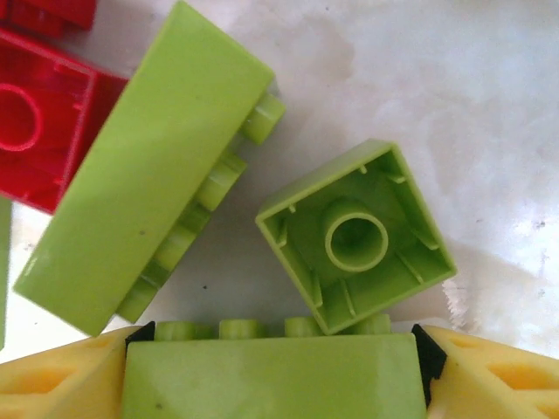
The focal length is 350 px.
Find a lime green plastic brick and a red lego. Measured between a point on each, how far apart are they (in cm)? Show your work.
Lime green plastic brick: at (352, 233), depth ≈ 8.5 cm
Red lego: at (57, 99), depth ≈ 7.2 cm
Gap across the image ≈ 7.2 cm
Depth gap = 8.5 - 7.2 = 1.3 cm
Total distance = √(gap across the image² + depth gap²) = √(7.2² + 1.3²) = 7.3 cm
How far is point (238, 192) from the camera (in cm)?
9.3
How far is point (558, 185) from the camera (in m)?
0.089
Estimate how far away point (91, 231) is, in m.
0.064
